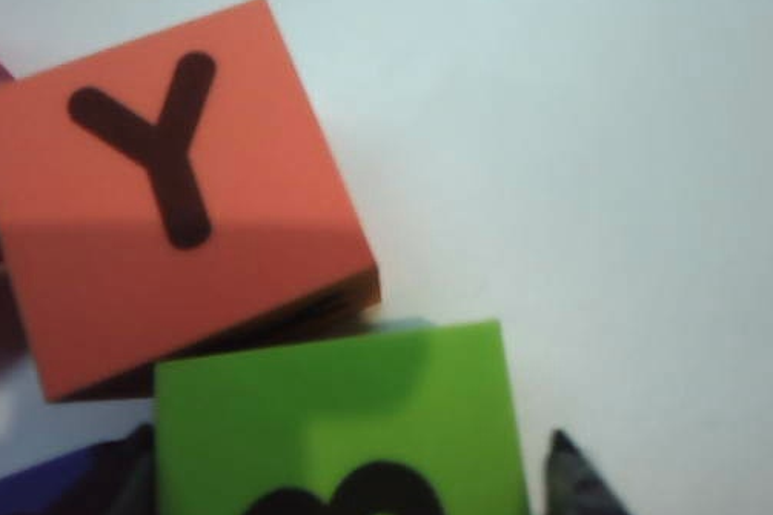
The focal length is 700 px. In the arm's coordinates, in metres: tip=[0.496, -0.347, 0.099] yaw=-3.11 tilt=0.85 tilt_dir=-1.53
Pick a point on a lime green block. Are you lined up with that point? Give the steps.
Lime green block: pixel (260, 421)
Going straight down, the gripper lands at: (350, 456)
Gap right in the picture ≈ -0.011 m
Gap up in the picture ≈ 0.004 m
Picture right, in the arm's axes = (cos(yaw), sin(yaw)) = (cos(-3.11), sin(-3.11)) = (-1.000, -0.032)
Picture up, in the arm's axes = (-sin(yaw), cos(yaw)) = (0.032, -1.000)
Move = gap right × picture right + gap up × picture up = -0.011 × (-1.000, -0.032) + 0.004 × (0.032, -1.000) = (0.011, -0.004) m
Goal = tip + move = (0.496, -0.347) + (0.011, -0.004) = (0.507, -0.351) m
Length of the move = √(0.011² + (-0.004)²) = 0.012 m
Lined up (within 0.02 m)? 0.012 < 0.02, so yes
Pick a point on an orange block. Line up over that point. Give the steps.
Orange block: pixel (171, 206)
Going straight down, the gripper lands at: (350, 456)
Gap right in the picture ≈ -0.027 m
Gap up in the picture ≈ 0.033 m
Picture right, in the arm's axes = (cos(yaw), sin(yaw)) = (cos(-3.11), sin(-3.11)) = (-1.000, -0.032)
Picture up, in the arm's axes = (-sin(yaw), cos(yaw)) = (0.032, -1.000)
Move = gap right × picture right + gap up × picture up = -0.027 × (-1.000, -0.032) + 0.033 × (0.032, -1.000) = (0.028, -0.032) m
Goal = tip + move = (0.496, -0.347) + (0.028, -0.032) = (0.524, -0.379) m
Length of the move = √(0.028² + (-0.032)²) = 0.043 m
Already lined up (within 0.02 m)? 0.043 ≥ 0.02, so no
